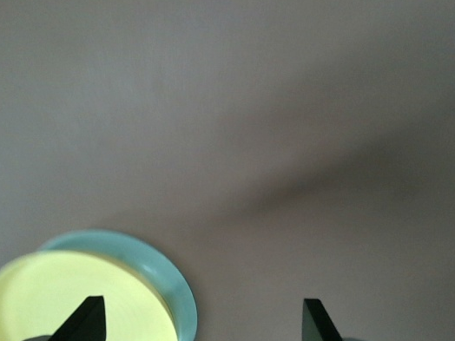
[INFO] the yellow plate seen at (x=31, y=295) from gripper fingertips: 9 in.
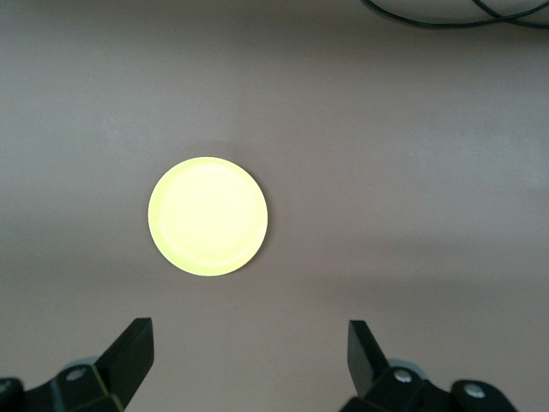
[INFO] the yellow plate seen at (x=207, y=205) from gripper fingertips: 15 in.
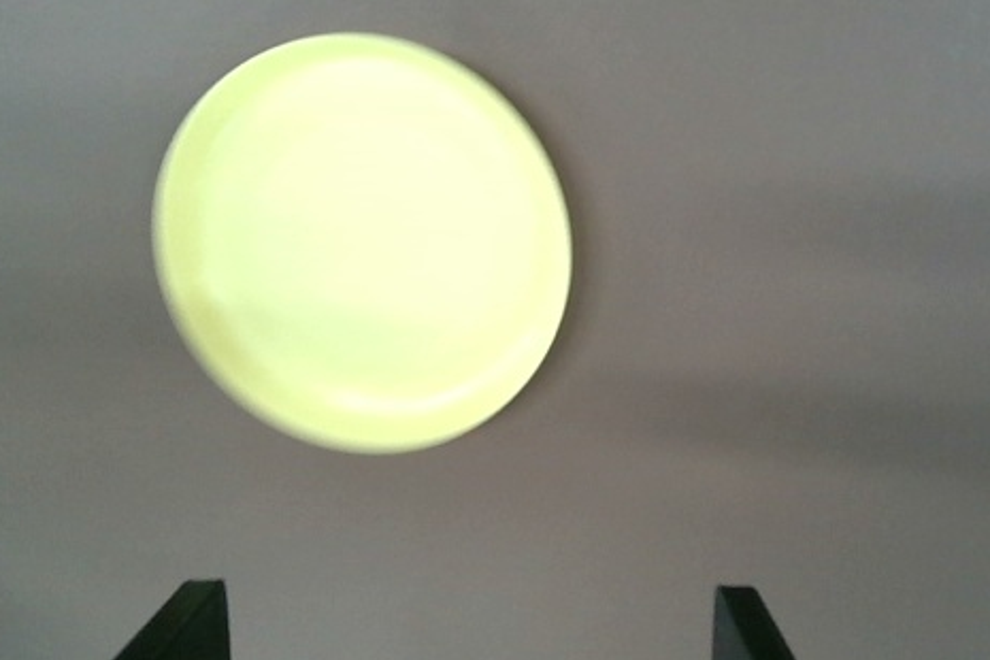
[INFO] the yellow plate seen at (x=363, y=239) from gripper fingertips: 9 in.
